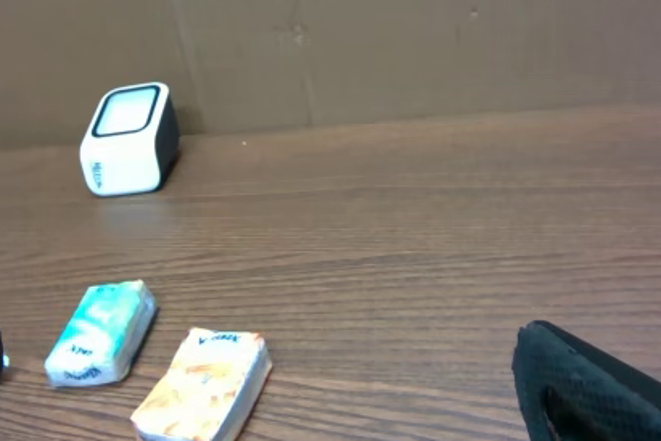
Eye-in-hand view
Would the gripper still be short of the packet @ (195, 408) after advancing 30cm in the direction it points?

nope

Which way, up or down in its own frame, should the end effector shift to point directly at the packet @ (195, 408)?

down

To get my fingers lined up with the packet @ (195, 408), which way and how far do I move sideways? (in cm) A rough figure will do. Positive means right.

-4

